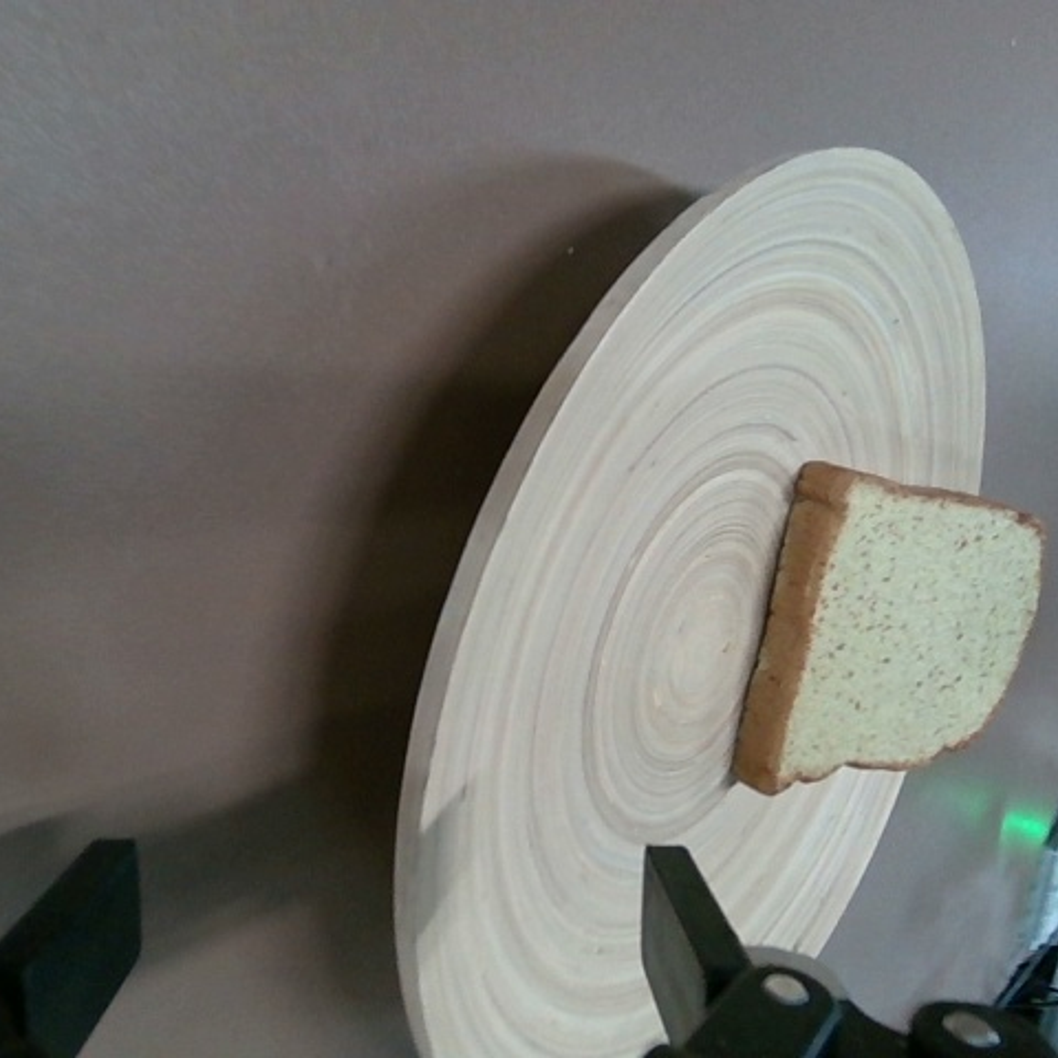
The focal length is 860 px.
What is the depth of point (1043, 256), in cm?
47.8
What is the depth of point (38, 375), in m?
0.133
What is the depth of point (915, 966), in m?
0.697
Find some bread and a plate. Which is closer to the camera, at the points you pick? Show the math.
Bread: pixel (902, 629), depth: about 31.2 cm
Plate: pixel (618, 662), depth: about 24.3 cm
Comparison: 24.3 < 31.2
Closer: plate
